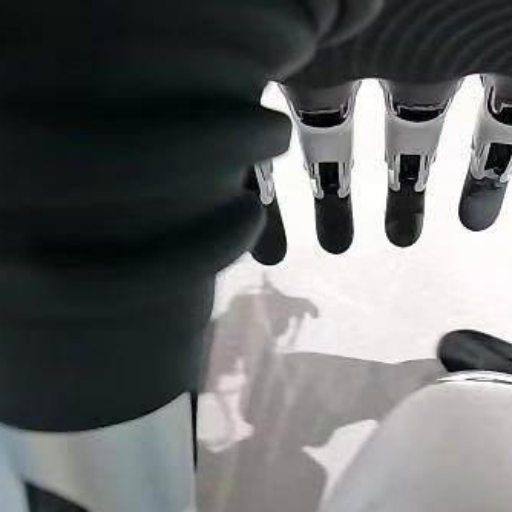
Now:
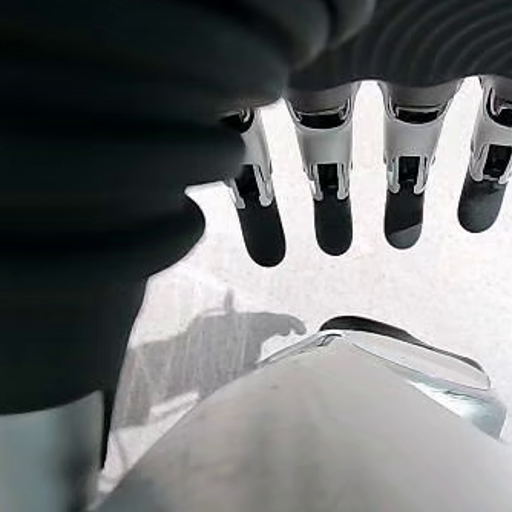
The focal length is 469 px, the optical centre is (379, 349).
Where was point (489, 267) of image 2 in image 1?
out of view
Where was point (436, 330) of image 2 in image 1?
out of view
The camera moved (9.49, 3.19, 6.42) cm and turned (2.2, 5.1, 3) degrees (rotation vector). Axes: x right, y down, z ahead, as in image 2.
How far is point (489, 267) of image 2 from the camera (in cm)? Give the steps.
Same point in image 1: out of view, so can't triangulate
Estimated depth: about 55.4 cm
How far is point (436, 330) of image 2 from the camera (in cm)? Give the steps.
Same point in image 1: out of view, so can't triangulate
Estimated depth: about 56.9 cm
